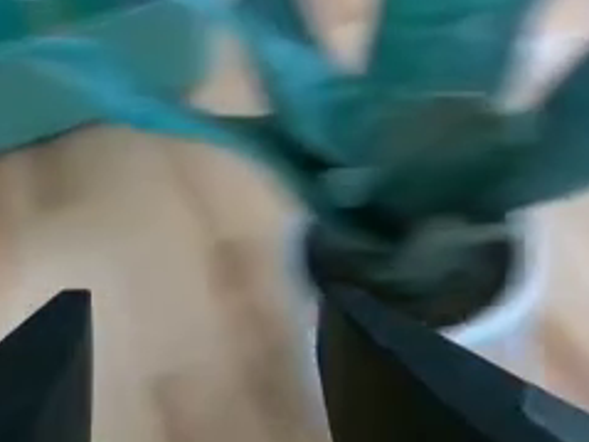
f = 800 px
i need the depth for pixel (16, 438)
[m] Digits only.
0.065
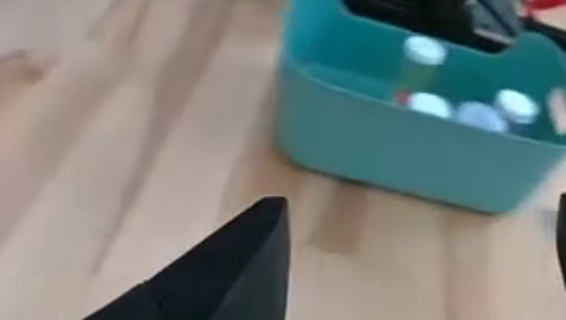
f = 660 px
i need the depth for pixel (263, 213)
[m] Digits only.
0.102
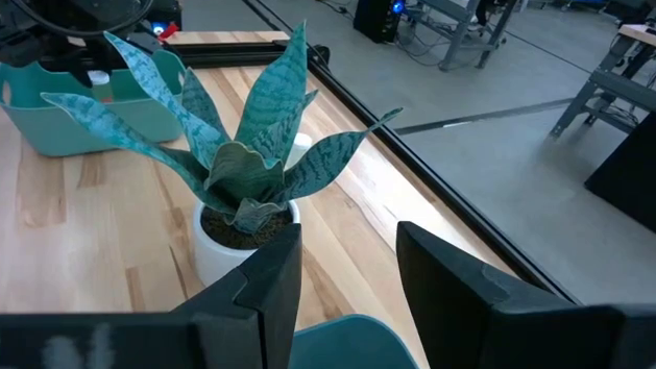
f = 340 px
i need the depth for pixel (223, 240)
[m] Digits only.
0.290
